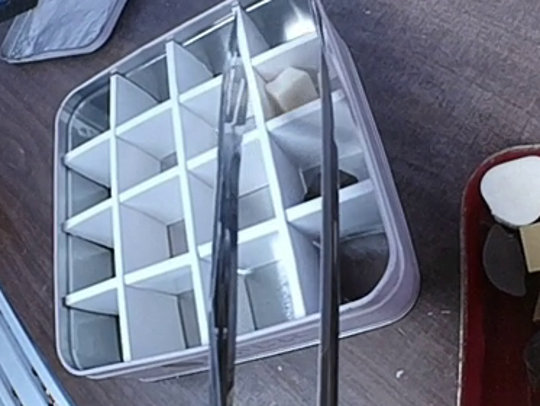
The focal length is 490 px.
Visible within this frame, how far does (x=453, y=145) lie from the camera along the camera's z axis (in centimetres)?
23.7

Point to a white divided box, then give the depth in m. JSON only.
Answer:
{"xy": [381, 306], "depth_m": 0.187}

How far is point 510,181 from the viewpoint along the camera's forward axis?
199mm

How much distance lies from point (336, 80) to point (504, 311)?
13.0 cm

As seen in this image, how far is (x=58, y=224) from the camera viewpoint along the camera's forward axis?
268 mm

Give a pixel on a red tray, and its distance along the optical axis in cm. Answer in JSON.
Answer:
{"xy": [475, 364], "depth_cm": 19.2}

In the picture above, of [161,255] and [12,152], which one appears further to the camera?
[12,152]

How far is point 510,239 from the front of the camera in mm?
196

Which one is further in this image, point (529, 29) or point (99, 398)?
point (99, 398)

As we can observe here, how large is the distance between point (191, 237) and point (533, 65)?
19.8 centimetres

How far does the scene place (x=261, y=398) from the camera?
23.8cm

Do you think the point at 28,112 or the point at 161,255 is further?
the point at 28,112

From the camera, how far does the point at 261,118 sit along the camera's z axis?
0.757 ft

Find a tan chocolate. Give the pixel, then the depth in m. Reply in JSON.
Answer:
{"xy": [291, 89], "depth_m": 0.242}

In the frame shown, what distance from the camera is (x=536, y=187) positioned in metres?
0.193

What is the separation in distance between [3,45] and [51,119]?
0.170 meters

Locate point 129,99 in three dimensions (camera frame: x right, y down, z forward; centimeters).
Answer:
(-8.8, -6.5, 29.6)

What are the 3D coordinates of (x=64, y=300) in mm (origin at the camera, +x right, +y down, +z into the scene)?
(-114, 53, 252)

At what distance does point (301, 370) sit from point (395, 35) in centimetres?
19.5

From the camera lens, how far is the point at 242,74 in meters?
0.248
